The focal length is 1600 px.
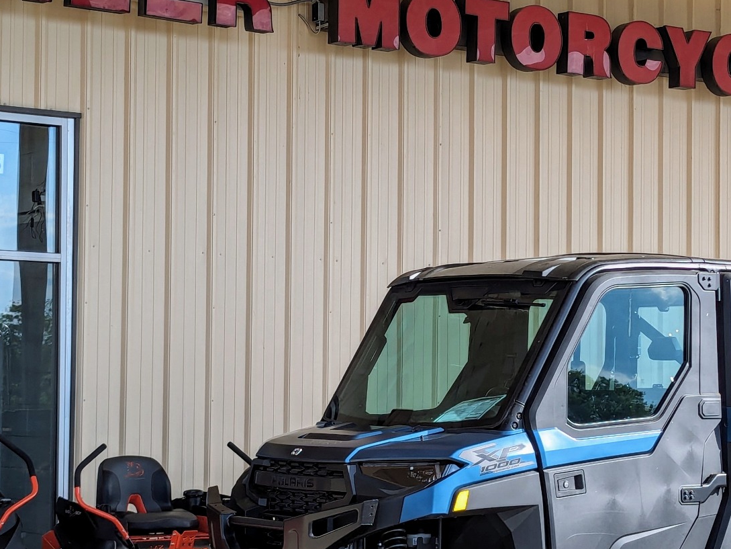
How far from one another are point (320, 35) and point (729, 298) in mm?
5782

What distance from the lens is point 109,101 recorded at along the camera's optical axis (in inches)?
475

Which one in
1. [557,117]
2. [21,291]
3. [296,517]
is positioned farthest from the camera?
[557,117]

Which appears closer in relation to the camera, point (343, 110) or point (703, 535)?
point (703, 535)

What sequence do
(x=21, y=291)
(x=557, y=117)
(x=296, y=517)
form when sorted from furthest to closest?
(x=557, y=117), (x=21, y=291), (x=296, y=517)

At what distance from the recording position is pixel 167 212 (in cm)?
1221

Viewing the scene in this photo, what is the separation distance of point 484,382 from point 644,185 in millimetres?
7118

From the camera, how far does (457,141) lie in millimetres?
13505

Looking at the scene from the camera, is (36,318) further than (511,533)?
Yes

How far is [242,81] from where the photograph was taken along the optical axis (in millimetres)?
12599

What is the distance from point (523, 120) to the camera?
1385 cm

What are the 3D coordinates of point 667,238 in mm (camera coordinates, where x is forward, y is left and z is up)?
(14478, -2740, 328)

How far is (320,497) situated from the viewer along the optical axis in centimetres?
740

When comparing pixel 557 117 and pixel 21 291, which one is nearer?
pixel 21 291

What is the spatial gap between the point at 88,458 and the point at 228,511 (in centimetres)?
199

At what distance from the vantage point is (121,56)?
12.1 meters

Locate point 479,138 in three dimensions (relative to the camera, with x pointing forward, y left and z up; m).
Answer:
(13.61, -0.97, 1.15)

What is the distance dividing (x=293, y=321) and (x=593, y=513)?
5.52 m

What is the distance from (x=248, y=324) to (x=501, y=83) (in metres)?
3.18

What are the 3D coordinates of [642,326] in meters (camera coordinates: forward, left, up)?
(7.84, -1.36, -0.26)

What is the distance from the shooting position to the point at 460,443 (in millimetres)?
7259

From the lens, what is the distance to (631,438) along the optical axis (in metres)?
7.63

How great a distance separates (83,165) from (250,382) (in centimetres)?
210
